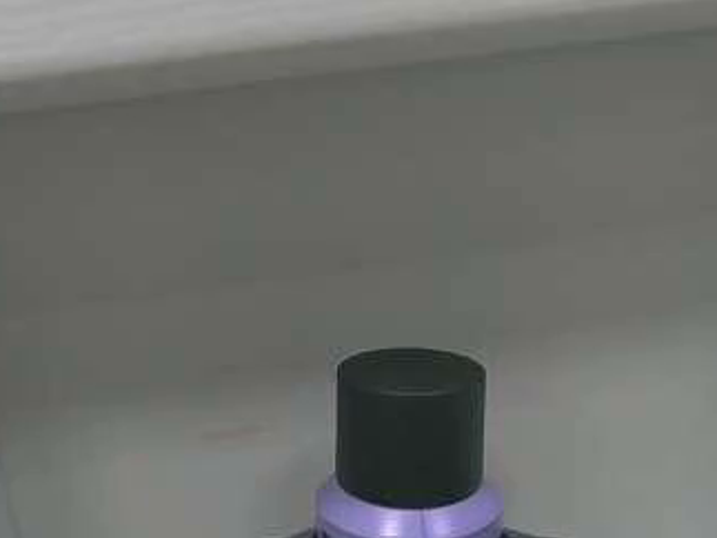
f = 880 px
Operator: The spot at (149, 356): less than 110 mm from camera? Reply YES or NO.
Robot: NO
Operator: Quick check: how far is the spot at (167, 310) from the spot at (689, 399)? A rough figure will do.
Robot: roughly 150 mm
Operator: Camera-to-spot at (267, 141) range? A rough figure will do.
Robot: roughly 227 mm
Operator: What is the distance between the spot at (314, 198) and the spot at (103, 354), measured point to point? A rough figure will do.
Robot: roughly 69 mm
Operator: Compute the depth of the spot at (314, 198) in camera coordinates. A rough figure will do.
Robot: roughly 230 mm
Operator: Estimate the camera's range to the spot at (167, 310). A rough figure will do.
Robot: roughly 230 mm
